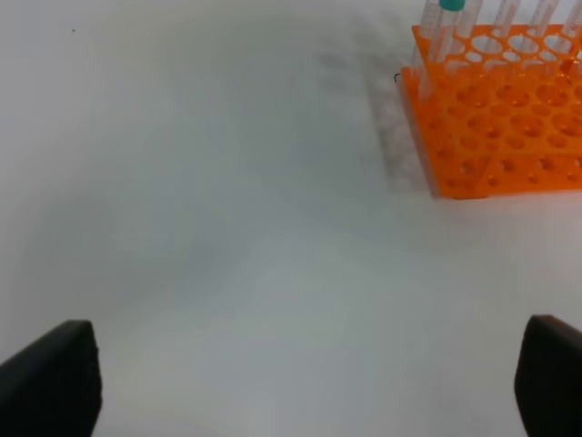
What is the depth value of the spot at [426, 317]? 40.6cm
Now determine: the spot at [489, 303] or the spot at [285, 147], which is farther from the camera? the spot at [285, 147]
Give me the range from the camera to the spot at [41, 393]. 9.8cm
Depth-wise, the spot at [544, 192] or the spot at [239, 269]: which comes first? the spot at [239, 269]
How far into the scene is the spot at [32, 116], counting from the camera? 50.8cm
